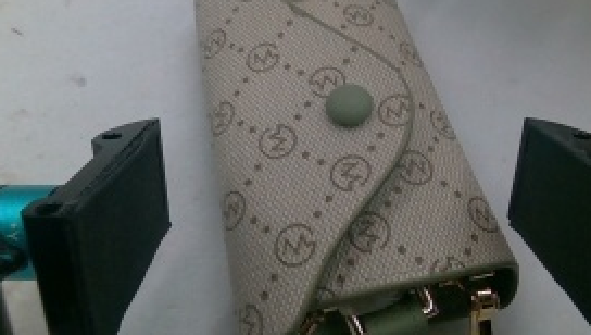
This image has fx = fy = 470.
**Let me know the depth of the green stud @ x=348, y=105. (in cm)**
Depth: 10.4 cm.

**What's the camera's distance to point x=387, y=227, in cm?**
It's 9.8 cm away.

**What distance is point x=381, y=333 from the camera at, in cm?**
Somewhere near 9.9 cm.

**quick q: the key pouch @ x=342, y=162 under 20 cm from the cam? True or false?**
True.

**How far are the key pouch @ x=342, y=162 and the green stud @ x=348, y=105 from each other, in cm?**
Around 1.3 cm.

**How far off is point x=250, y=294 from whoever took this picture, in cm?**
It's roughly 9.5 cm from the lens.

